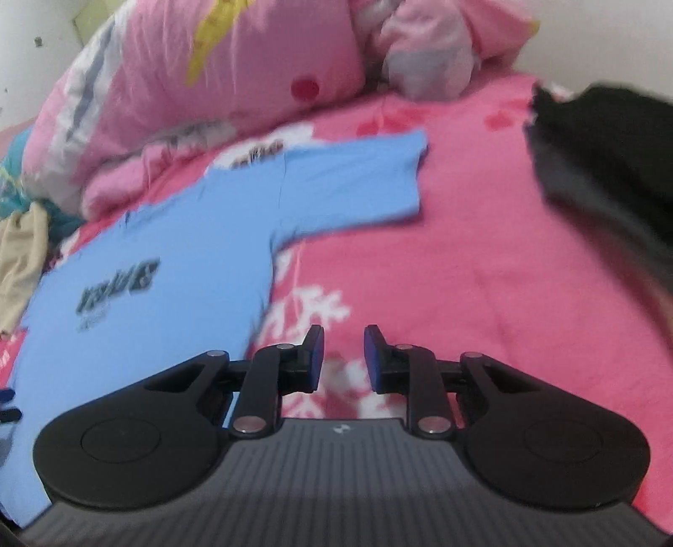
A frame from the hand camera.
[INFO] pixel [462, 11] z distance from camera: 33.2 cm.
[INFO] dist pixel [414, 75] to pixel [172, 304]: 42.0 cm.
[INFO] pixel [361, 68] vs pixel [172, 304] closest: Pixel [172, 304].
